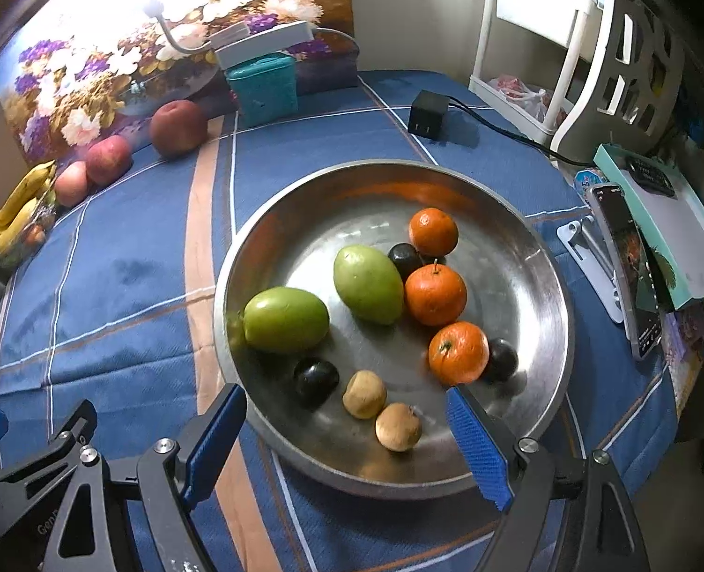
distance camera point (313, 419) 152 millimetres.
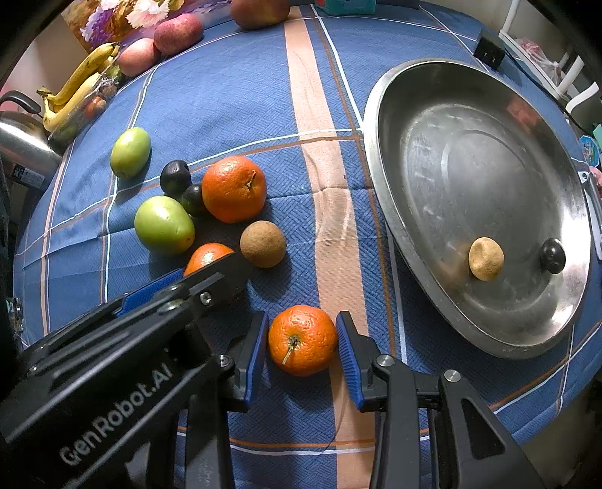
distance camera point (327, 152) 141 millimetres.
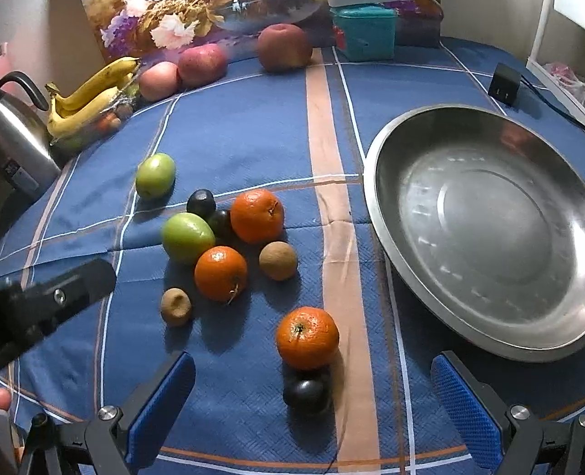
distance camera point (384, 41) 310 millimetres.
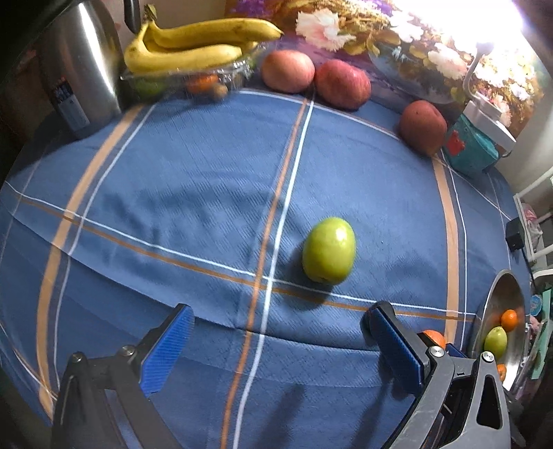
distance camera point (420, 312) 165 millimetres.
